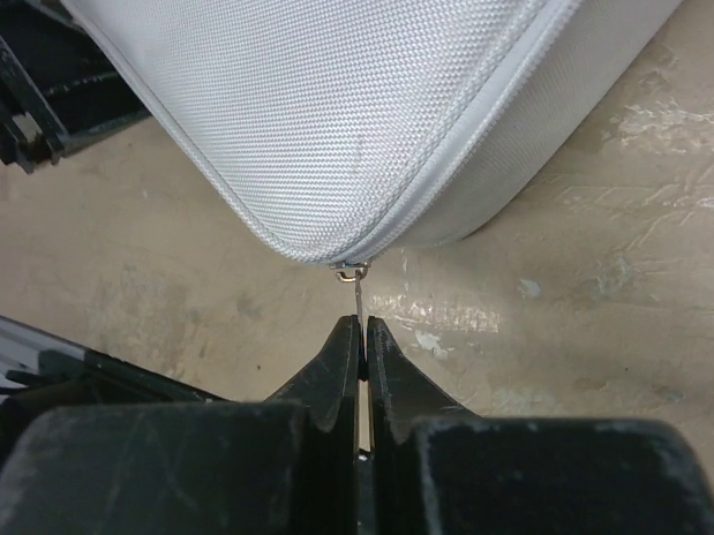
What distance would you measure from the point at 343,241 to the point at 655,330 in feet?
0.46

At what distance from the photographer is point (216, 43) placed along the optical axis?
15.8cm

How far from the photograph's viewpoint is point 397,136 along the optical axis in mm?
126

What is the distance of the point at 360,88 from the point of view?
0.428 ft

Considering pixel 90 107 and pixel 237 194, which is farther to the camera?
pixel 90 107

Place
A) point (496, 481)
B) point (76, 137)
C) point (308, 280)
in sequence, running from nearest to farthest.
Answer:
1. point (496, 481)
2. point (76, 137)
3. point (308, 280)

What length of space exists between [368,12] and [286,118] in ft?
0.13

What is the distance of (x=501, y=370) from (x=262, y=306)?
0.16 m

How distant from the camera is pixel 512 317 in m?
0.21

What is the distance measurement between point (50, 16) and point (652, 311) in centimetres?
29.7

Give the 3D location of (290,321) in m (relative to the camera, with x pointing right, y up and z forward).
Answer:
(-0.042, -0.034, 0.287)

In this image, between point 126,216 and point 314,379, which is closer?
point 314,379

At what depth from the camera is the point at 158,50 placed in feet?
0.58

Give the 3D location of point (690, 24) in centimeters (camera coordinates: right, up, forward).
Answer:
(12.6, 9.2, 16.8)

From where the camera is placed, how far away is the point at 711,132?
16.7 cm

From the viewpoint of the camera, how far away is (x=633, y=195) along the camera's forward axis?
0.18 metres

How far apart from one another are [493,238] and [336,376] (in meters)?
0.14

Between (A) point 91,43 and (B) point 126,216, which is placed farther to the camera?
(B) point 126,216

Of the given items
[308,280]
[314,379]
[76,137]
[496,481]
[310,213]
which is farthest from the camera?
[308,280]

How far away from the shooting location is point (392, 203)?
0.423 ft

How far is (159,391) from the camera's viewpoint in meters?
0.36

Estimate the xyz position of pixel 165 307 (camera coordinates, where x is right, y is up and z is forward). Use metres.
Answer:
(-0.148, -0.031, 0.354)

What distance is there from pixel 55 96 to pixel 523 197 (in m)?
0.22
